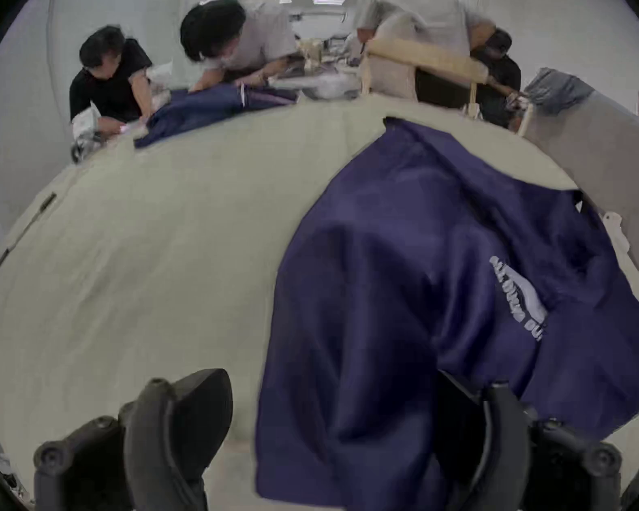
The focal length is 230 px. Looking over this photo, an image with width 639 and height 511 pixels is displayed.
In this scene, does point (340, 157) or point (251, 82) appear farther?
point (251, 82)

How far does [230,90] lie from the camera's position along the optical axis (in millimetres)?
411

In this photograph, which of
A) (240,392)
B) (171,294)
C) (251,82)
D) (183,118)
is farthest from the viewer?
(251,82)

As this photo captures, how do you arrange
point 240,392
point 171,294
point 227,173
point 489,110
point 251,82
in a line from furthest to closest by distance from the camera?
point 489,110 → point 251,82 → point 227,173 → point 171,294 → point 240,392

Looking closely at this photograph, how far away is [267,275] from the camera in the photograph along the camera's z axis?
0.511 ft

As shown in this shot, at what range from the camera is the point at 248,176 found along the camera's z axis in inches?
9.64

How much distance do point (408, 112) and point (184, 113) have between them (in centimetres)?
53.8

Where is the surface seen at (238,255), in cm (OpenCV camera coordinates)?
(-6.1, 0.0, 16.7)

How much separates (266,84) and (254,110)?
0.285m

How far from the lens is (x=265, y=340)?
0.125 m

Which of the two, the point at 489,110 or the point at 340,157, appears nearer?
the point at 340,157

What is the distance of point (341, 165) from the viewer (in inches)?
10.24

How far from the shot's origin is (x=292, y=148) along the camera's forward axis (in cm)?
29.3

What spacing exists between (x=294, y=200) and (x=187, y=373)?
0.546 feet

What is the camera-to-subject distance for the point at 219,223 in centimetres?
19.3

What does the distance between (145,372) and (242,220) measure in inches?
5.59

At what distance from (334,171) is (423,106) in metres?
0.639

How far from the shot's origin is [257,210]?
0.664 ft

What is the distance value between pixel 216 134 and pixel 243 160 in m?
0.156

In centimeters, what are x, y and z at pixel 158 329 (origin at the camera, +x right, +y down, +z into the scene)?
(-10.9, 4.7, 12.6)

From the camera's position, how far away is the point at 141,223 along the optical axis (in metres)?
0.199

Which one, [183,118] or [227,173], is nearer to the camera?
[227,173]

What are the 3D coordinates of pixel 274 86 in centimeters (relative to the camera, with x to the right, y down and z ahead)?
(-14.6, -54.7, 61.1)
